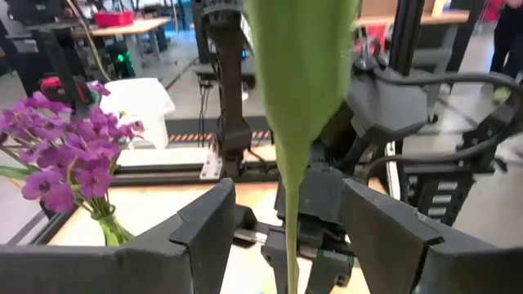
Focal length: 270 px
Prompt: If the green vase near 117,235 were picked up and set down at the broad green leaf near 313,73, which way would it have moved across the image: left or right?
Response: right

Prompt: Which way does the broad green leaf near 313,73 need to move relative to the camera to reach the green vase near 117,235, farther or closer?
Response: farther

Prompt: If the green vase near 117,235 were slid to the broad green leaf near 313,73, which way would it move in the image, down or up?
Response: up

